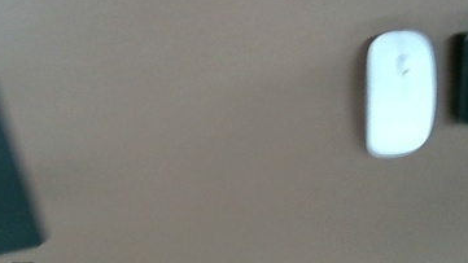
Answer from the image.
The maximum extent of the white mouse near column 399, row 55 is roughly 11.0 cm.
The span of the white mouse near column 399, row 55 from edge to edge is 6.1 cm.
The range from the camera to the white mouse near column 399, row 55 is 42.5 cm.
